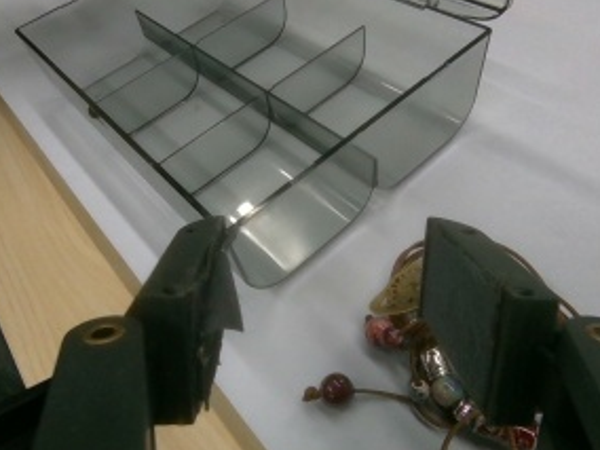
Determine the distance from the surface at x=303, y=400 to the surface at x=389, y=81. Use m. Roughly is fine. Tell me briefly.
The distance of the surface at x=303, y=400 from the surface at x=389, y=81 is about 0.15 m.
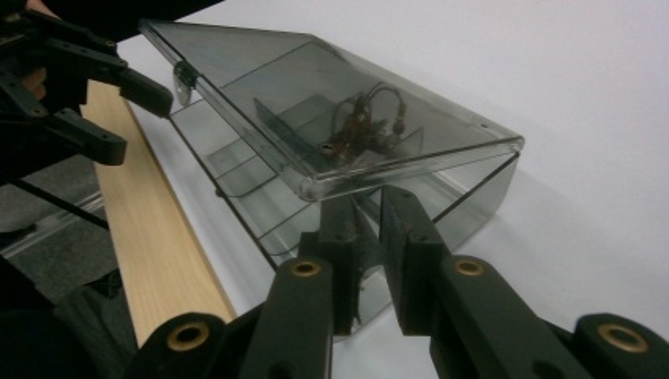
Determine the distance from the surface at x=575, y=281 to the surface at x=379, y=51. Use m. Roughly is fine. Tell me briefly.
The distance of the surface at x=575, y=281 from the surface at x=379, y=51 is about 0.25 m.
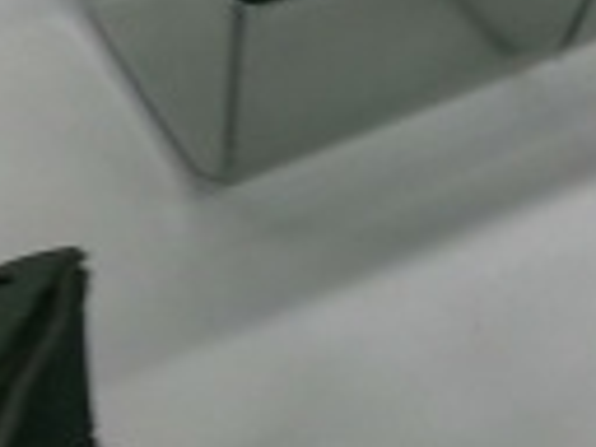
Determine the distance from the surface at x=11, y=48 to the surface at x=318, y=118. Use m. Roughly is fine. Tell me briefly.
The distance of the surface at x=11, y=48 from the surface at x=318, y=118 is about 0.05 m.
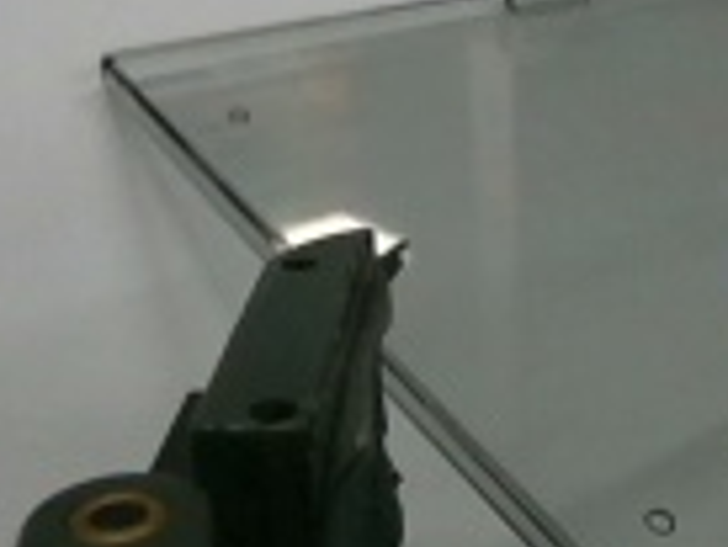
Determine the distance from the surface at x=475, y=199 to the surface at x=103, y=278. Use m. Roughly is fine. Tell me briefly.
The distance of the surface at x=475, y=199 from the surface at x=103, y=278 is about 0.06 m.
